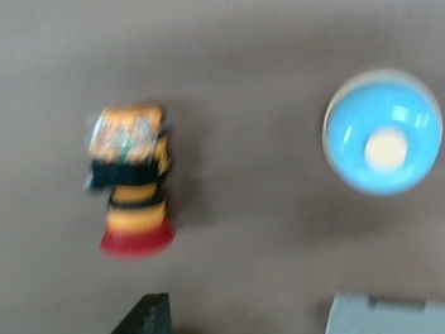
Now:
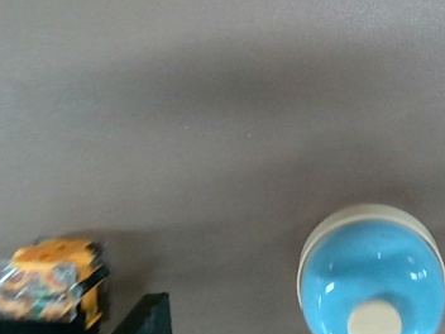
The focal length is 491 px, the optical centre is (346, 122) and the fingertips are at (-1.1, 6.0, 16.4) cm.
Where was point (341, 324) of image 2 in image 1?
[359, 153]
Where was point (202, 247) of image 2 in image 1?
[246, 109]
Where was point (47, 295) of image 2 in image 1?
[129, 145]
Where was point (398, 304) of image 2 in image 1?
[403, 134]
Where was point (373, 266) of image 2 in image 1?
[383, 110]
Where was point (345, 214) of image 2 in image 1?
[361, 80]
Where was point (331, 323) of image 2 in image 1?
[352, 153]
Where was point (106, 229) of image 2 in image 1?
[169, 96]
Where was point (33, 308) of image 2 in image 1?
[119, 154]
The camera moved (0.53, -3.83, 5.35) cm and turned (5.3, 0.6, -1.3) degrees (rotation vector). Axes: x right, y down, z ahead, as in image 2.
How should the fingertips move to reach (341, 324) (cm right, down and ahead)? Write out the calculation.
In image 1: (359, 153)
Lens distortion: small
With the camera's turn undone = (359, 153) rotated by (-5.3, -0.6, 1.3) degrees = (353, 199)
Shift in y = 199 - 324 = -125 px
Pixels from centre = 199 - 122 = 77 px
Depth = (focal length * move down - pixels from centre * move ahead) / shift = (491 * (-3.83) - 77 * 5.35) / (-125) = (-1880.53 - 411.95) / (-125) = -2292.48 / (-125) = 18.3 cm
Right of the camera = (x - centre x) * depth / focal length = (341 - 346) * 18.3 / 491 = -0.2 cm
Down from the camera = (y - centre y) * depth / focal length = (324 - 122) * 18.3 / 491 = 7.5 cm
From the fingertips = (right, down, depth) - fingertips = (-0.2, 7.5, 18.3) - (-1.1, 6.0, 16.4) = (0.9, 1.5, 1.9) cm
Would closing now pinch that exact spot? no
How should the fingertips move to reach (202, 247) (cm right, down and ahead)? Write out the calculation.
In image 1: (246, 109)
Lens distortion: small
With the camera's turn undone = (246, 109) rotated by (-5.3, -0.6, 1.3) degrees = (240, 152)
Shift in y = 152 - 247 = -95 px
Pixels from centre = 152 - 122 = 30 px
Depth = (focal length * move down - pixels from centre * move ahead) / shift = (491 * (-3.83) - 30 * 5.35) / (-95) = (-1880.53 - 160.5) / (-95) = -2041.03 / (-95) = 21.5 cm
Right of the camera = (x - centre x) * depth / focal length = (202 - 346) * 21.5 / 491 = -6.3 cm
Down from the camera = (y - centre y) * depth / focal length = (247 - 122) * 21.5 / 491 = 5.5 cm
From the fingertips = (right, down, depth) - fingertips = (-6.3, 5.5, 21.5) - (-1.1, 6.0, 16.4) = (-5.2, -0.5, 5.1) cm
Would closing now pinch that exact spot? no
